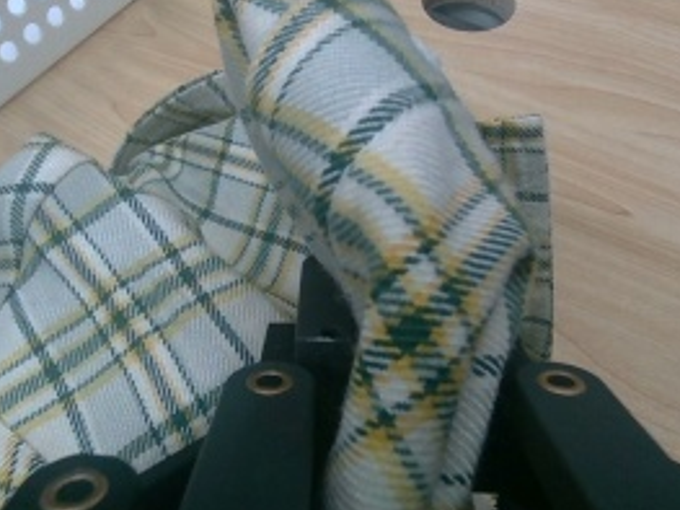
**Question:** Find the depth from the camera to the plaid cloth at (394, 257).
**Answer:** 67 mm

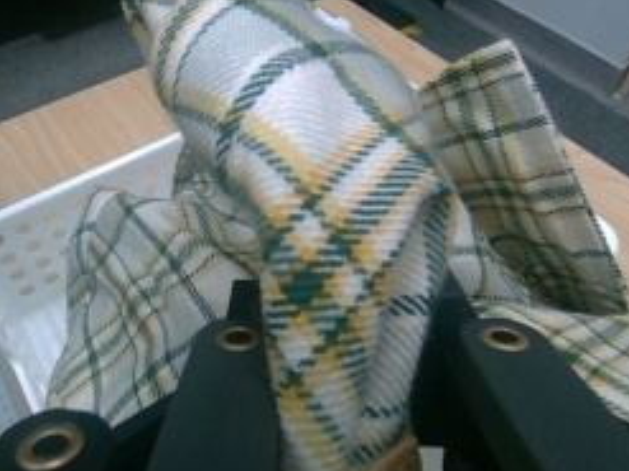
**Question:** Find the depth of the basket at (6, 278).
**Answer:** 305 mm

